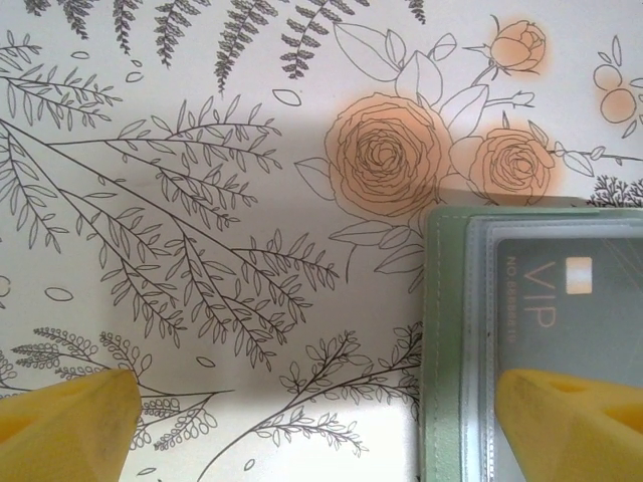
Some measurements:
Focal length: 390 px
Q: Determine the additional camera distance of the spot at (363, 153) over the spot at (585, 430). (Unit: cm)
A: 5.3 centimeters.
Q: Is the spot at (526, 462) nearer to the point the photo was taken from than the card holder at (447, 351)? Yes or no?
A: Yes.
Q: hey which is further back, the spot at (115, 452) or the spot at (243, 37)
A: The spot at (243, 37).
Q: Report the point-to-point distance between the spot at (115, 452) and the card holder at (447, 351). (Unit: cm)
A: 8.9 centimeters.
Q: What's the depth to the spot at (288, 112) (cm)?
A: 12.1 centimeters.
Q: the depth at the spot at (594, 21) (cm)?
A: 12.9 centimeters.
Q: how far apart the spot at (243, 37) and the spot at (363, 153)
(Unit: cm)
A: 5.1 centimeters.
